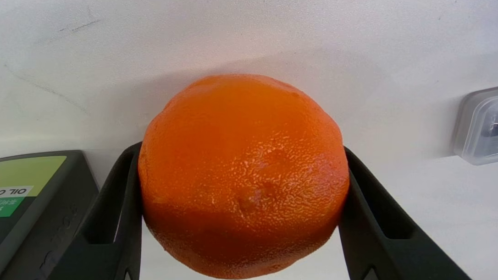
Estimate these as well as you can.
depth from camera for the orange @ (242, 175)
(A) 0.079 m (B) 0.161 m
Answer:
(A)
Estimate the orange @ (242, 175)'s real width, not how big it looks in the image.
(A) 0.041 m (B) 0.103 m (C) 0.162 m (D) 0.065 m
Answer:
(D)
